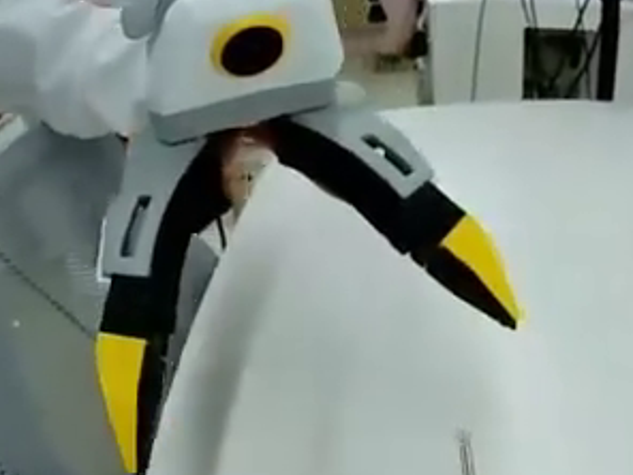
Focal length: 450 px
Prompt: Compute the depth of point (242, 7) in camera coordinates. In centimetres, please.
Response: 13.6 cm

